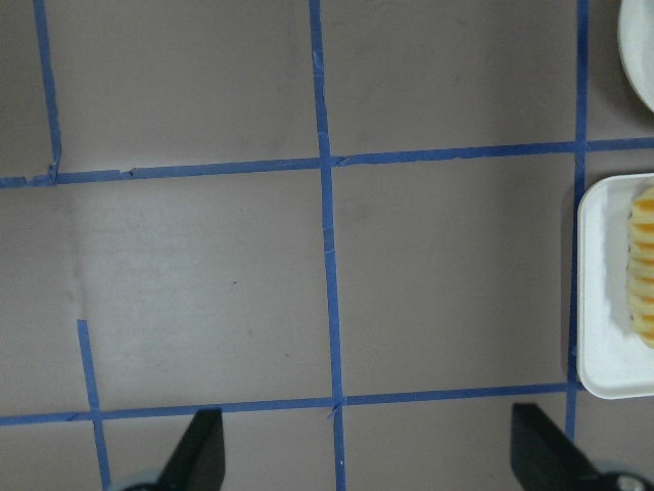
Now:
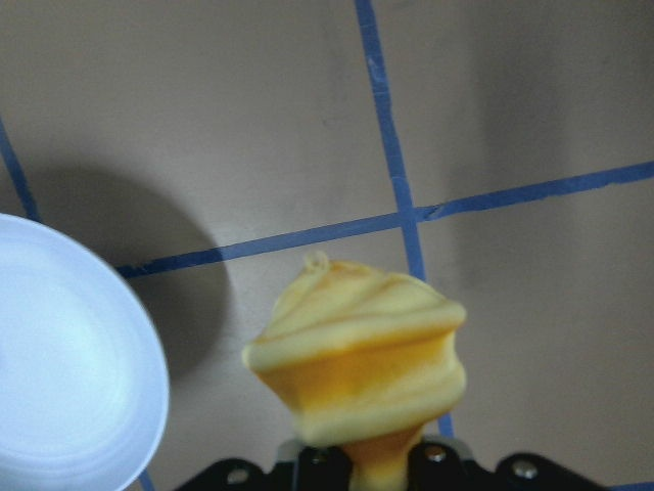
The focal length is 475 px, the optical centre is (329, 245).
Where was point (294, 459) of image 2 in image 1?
on the gripper
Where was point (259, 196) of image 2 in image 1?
[225, 132]
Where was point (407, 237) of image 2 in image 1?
[323, 176]
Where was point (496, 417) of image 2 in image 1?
[372, 324]
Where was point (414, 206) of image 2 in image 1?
[331, 154]
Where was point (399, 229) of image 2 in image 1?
[318, 170]
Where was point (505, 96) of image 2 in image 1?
[395, 90]
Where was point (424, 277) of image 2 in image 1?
[332, 208]
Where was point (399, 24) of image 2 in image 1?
[333, 33]
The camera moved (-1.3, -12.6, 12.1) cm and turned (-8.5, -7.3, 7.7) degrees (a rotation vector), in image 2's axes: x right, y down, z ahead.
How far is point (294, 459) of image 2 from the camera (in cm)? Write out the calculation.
Match in image 1: it moves with the camera, so can't triangulate
Estimated depth ≈ 12.0 cm
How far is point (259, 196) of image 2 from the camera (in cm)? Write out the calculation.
Match in image 1: (225, 132)
Lens distortion: small
Corrected for the turn = (225, 132) rotated by (8.5, 7.3, -7.7) degrees = (264, 69)
Disparity in y = 69 - 196 = -127 px
Pixels from centre = 69 - 245 = -176 px
Depth = (focal length * move down - pixels from centre * move ahead) / disparity = (475 * (-12.6) - (-176) * 12.1) / (-127) = (-5985 - (-2129.6)) / (-127) = -3855.4 / (-127) = 30.4 cm
